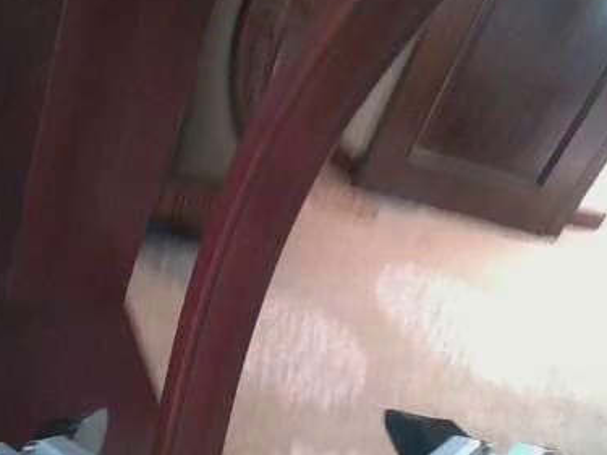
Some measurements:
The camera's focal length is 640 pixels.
Prompt: closer one? point column 313, row 366 / point column 599, row 175
Response: Point column 313, row 366

Prompt: Which is further off, the point located at column 274, row 195 or point column 536, row 122?
Response: Point column 536, row 122

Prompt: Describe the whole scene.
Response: The view is tilted and blurry, with a curved reddish-brown wooden piece sweeping across it in front of a pale floor. More dark wood is on the left, and a panelled wooden piece is at the upper right. Bright light washes out the floor on the right, and parts of the gripper show along the bottom edge.

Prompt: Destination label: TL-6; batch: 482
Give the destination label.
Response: The destination label is TL-6.

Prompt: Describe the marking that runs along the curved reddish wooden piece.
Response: A narrow groove or ridge runs lengthwise along the curved piece, following its bend.

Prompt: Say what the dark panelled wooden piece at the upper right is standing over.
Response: The dark panelled wooden piece is just above the pale, light-coloured floor.

